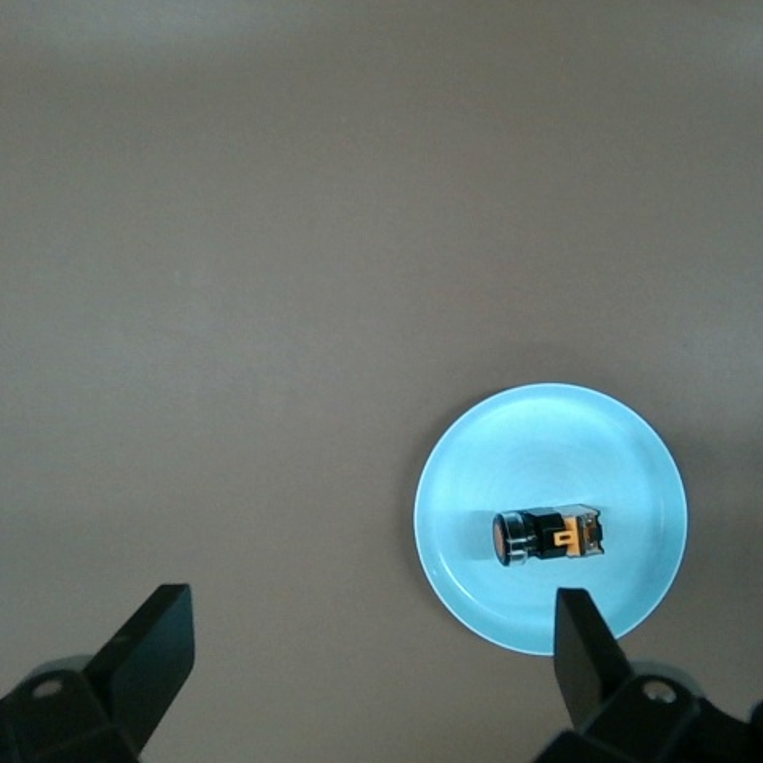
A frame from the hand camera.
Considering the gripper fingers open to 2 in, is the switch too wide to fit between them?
no

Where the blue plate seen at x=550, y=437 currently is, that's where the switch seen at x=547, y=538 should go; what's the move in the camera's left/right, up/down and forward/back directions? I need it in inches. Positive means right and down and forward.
(+0.4, -2.4, +1.4)

